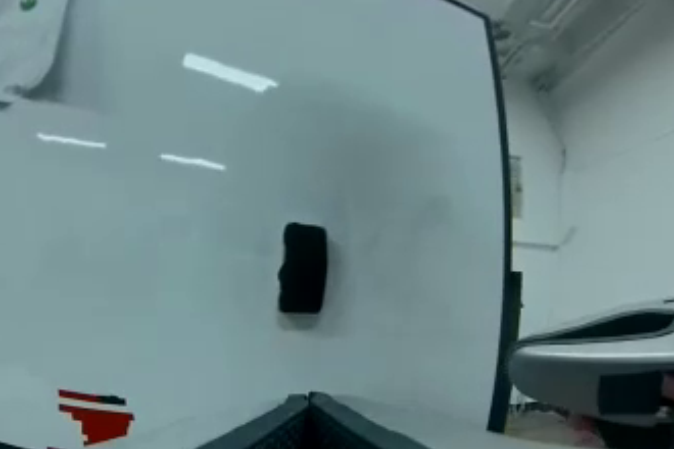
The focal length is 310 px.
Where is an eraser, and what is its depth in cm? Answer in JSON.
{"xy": [303, 268], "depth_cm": 37.6}
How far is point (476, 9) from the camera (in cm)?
54.1
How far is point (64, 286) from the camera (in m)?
0.340
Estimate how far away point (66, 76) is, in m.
0.349
